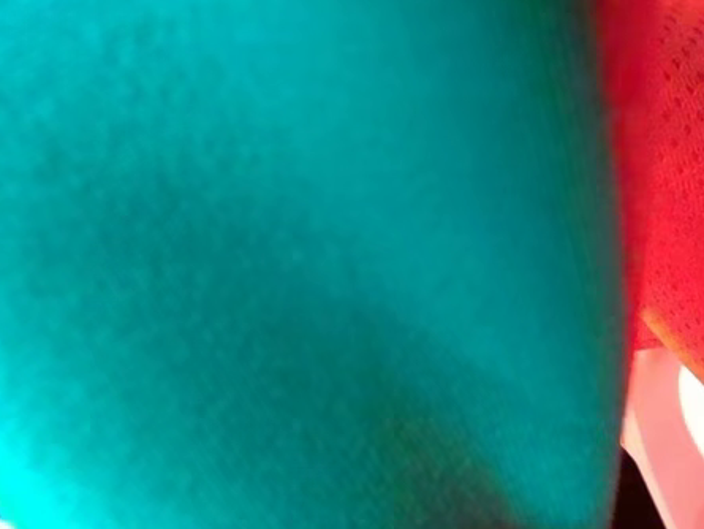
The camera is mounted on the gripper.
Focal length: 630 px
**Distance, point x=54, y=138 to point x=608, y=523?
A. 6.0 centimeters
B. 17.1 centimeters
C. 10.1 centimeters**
A

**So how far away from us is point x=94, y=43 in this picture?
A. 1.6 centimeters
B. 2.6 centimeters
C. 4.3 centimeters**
C

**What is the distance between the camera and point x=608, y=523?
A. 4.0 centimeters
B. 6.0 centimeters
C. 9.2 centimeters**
B

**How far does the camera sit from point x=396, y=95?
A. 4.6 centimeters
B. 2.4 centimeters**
A

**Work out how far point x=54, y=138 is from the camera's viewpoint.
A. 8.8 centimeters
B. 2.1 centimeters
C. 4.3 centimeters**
C

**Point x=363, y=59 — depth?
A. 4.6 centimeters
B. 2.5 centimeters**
A

